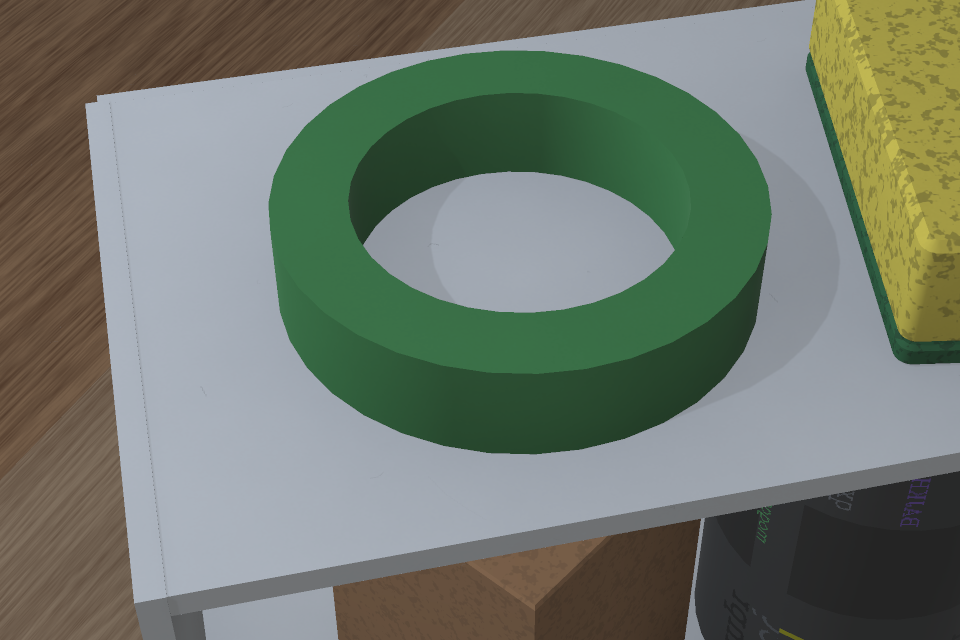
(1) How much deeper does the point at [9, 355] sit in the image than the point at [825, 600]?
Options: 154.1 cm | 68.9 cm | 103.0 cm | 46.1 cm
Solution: 103.0 cm
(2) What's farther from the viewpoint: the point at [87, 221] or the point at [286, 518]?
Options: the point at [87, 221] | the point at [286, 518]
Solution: the point at [87, 221]
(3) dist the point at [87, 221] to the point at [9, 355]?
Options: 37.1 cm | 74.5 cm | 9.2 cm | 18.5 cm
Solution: 18.5 cm
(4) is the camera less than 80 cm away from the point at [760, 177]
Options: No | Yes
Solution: Yes
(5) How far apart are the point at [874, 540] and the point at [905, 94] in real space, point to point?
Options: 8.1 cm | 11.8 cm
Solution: 11.8 cm
